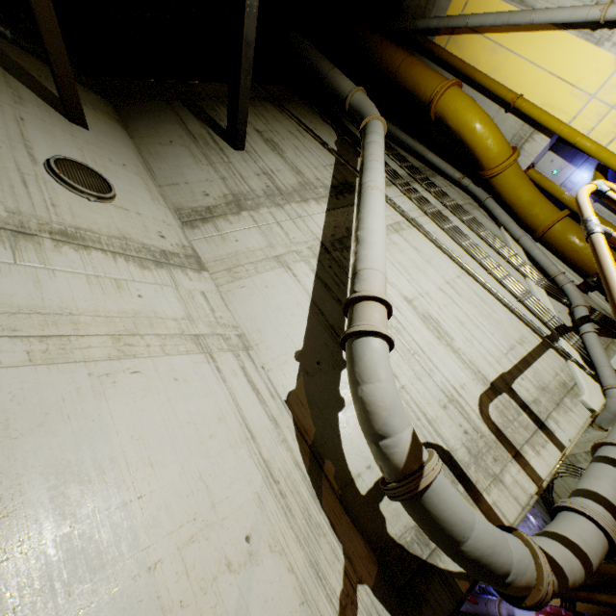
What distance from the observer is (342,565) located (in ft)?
9.84

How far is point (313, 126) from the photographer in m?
9.15

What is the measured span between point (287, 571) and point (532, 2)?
37.1ft

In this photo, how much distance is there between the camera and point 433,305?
234 inches

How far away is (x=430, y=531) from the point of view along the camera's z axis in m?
2.82

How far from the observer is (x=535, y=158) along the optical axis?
7840 mm

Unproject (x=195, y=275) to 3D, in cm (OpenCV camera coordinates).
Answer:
(-171, -49, 469)

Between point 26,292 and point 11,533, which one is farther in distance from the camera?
point 26,292

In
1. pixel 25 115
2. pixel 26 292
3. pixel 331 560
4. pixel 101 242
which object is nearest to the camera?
pixel 26 292

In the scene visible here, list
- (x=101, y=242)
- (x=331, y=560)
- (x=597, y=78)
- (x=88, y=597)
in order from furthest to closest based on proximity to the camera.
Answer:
(x=597, y=78), (x=101, y=242), (x=331, y=560), (x=88, y=597)

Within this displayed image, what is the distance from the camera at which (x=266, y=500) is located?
9.54 ft

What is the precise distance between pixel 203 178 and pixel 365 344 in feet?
16.8

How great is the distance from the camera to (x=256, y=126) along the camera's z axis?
27.1 ft

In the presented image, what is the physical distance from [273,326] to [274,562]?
9.38 ft

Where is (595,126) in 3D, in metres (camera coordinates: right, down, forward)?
(6.29, -3.97, 6.75)

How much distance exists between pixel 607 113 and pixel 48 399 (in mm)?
10457

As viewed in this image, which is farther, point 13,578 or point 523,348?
point 523,348

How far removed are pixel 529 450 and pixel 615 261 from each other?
5.43 m

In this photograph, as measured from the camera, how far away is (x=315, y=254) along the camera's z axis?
593 centimetres

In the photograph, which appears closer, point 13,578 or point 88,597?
point 13,578

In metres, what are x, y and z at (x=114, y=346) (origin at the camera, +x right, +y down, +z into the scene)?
(-1.82, 0.37, 2.89)

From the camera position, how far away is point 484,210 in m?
8.83

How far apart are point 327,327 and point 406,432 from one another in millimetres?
2273
